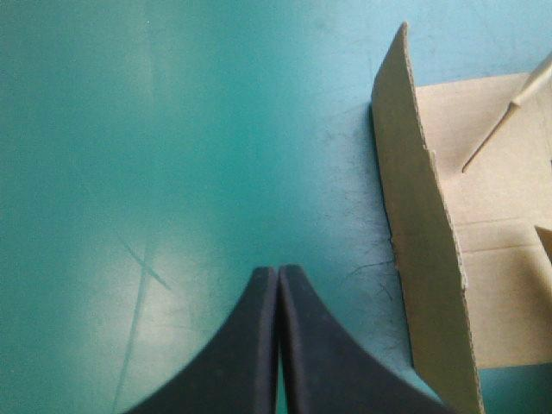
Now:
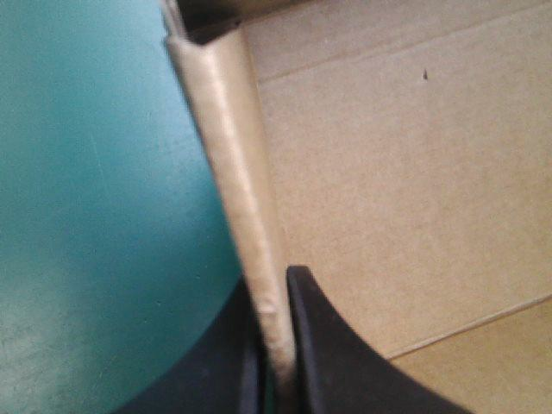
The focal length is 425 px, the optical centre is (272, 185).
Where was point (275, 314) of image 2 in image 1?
moved
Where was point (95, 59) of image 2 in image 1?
out of view
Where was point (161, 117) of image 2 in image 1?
[463, 50]
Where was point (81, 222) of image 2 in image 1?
[364, 141]
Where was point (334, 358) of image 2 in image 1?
on the gripper
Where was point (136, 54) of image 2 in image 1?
out of view
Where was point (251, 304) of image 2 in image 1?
on the gripper
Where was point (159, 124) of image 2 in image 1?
[459, 56]
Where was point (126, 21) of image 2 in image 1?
out of view
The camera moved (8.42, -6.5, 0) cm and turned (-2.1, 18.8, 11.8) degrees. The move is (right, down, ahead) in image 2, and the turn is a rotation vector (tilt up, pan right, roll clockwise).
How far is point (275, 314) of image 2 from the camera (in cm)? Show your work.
Match in image 1: it moved, so can't triangulate
Depth by eye ≈ 9.2 cm
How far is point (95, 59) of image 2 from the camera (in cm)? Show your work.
Match in image 1: out of view, so can't triangulate
Depth by eye ≈ 29.6 cm
